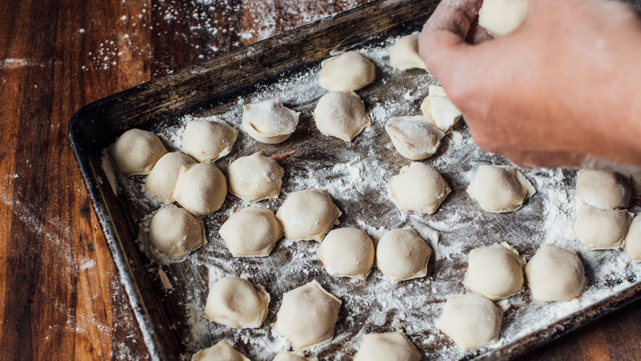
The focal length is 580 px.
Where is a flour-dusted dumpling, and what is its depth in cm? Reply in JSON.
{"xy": [307, 316], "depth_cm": 29.5}
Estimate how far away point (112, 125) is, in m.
0.335
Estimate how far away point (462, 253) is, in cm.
32.3
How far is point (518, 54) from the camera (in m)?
0.229
